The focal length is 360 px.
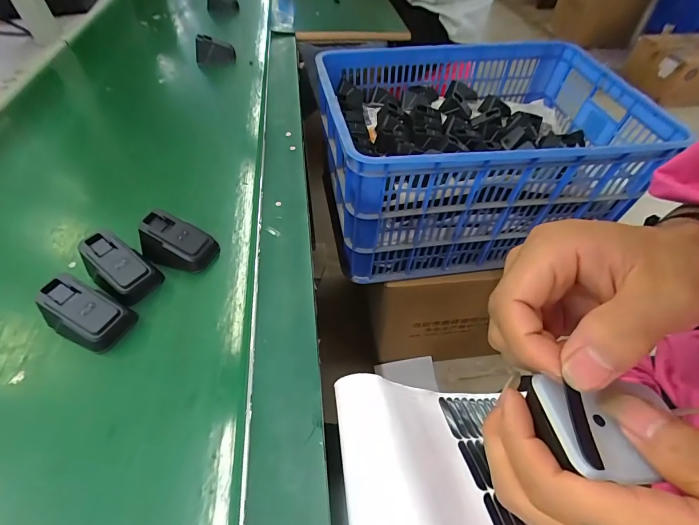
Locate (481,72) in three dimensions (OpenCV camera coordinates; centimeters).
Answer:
(29.4, -42.3, 79.7)

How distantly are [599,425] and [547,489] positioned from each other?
0.039 metres

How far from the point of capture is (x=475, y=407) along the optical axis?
332mm

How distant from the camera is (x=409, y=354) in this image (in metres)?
1.002

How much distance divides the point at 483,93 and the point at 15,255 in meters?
1.236

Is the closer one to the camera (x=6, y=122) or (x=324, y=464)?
(x=324, y=464)

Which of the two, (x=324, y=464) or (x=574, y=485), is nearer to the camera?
(x=574, y=485)

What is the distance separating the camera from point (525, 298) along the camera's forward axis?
0.531 ft

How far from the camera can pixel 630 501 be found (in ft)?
0.403

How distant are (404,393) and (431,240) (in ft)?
1.399

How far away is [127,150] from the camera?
2.854 feet

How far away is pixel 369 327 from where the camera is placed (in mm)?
1030

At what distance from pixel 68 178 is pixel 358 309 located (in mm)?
821

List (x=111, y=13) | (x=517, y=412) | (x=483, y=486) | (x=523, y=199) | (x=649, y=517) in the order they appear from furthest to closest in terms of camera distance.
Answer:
(x=111, y=13) > (x=523, y=199) > (x=483, y=486) > (x=517, y=412) > (x=649, y=517)

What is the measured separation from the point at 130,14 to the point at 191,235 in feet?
3.263

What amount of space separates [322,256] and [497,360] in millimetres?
648

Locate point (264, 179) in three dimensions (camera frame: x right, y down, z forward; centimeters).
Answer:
(-10.4, -10.2, 43.9)

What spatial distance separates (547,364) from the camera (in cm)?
15.2

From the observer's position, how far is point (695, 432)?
0.436ft

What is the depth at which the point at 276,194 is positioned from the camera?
0.413 metres

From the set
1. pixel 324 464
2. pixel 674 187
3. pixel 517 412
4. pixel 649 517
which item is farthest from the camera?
pixel 674 187

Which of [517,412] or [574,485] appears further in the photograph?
[517,412]

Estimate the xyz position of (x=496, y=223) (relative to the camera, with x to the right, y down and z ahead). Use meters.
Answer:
(0.277, -0.074, 0.673)
